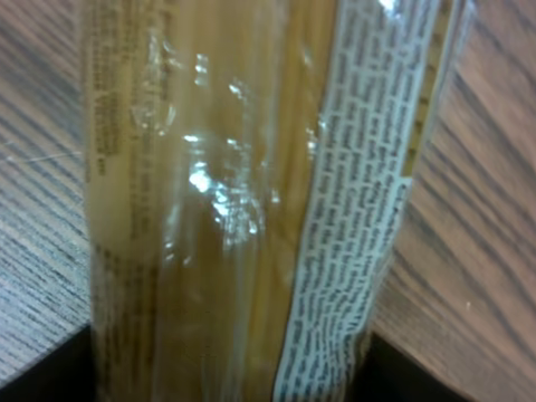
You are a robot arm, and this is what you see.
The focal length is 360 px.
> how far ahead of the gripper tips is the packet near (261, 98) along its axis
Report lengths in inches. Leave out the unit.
0.6
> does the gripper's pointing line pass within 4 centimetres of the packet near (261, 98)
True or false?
false
